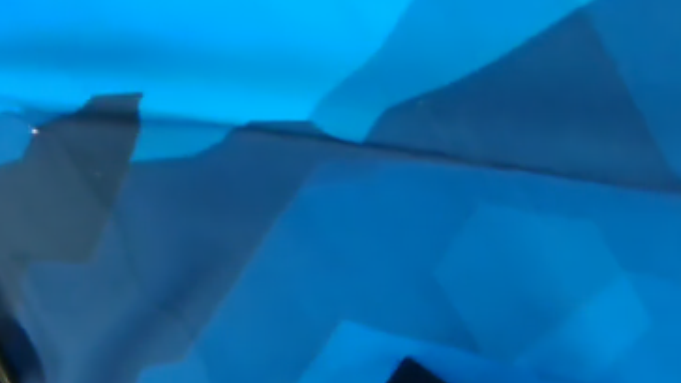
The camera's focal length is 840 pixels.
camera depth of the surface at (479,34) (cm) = 32
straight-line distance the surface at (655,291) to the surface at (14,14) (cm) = 32
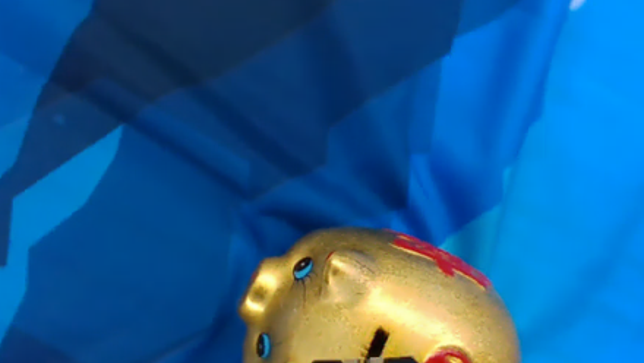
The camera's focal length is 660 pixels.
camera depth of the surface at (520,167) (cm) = 44
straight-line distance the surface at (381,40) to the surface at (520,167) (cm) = 13
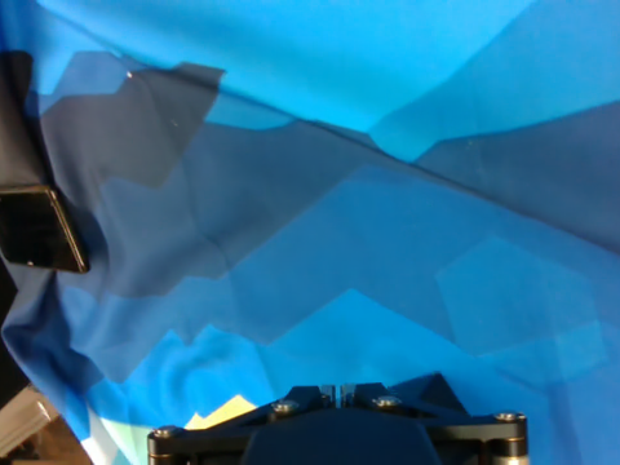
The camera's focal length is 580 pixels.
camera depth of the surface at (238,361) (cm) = 45
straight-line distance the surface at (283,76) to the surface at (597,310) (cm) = 19
